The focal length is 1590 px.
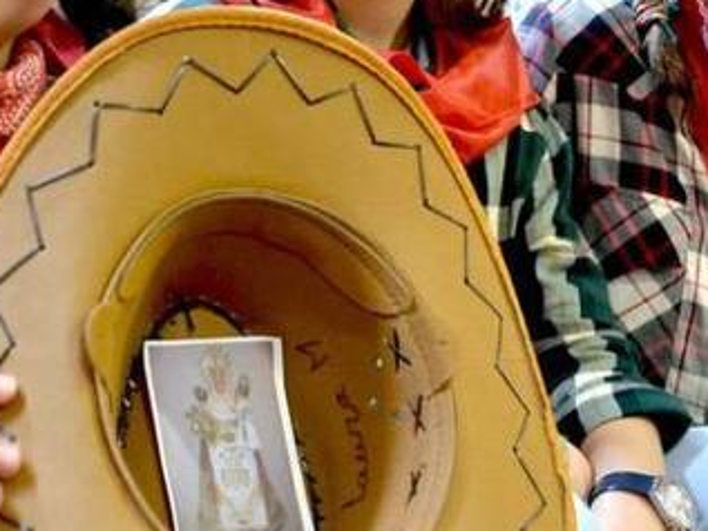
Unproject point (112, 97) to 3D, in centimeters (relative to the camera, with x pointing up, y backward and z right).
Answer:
(9, -80, -12)

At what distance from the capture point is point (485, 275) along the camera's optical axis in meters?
0.92

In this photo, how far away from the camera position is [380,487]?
87cm

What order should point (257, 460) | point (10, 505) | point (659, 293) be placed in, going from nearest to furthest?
1. point (10, 505)
2. point (257, 460)
3. point (659, 293)

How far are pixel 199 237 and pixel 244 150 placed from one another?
0.05 metres

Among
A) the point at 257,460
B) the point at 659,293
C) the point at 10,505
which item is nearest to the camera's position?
the point at 10,505

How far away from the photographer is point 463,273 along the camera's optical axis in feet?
2.98

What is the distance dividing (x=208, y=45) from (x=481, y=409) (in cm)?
25

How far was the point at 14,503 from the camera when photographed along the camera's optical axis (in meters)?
0.72

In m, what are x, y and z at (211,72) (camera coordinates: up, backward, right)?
(0.10, -0.83, -0.08)

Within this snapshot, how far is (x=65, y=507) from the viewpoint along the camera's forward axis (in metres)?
0.73

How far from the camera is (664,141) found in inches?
56.0

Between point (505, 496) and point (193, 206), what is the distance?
23 centimetres

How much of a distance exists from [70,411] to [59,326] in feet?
0.13

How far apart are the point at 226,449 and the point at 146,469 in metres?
0.05

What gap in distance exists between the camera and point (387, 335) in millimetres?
887

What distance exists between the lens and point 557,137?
4.40 feet

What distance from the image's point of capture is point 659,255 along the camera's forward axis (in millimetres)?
1391

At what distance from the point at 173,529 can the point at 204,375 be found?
89 millimetres

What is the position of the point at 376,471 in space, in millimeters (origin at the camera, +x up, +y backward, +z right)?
(-113, -876, 12)

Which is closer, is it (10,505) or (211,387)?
(10,505)

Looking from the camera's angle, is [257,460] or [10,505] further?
[257,460]
